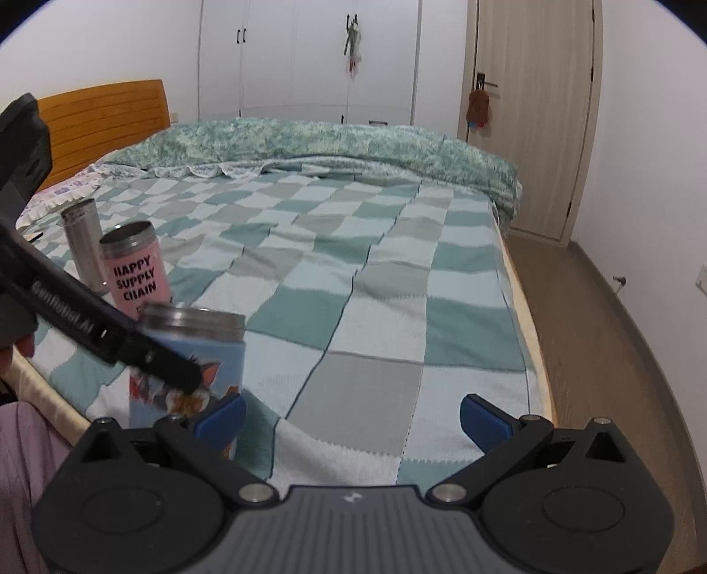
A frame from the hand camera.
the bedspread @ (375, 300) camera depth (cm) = 41
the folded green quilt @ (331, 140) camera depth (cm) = 99
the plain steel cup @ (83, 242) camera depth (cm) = 35
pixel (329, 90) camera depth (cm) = 187
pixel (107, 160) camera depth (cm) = 112
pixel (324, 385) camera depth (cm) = 29
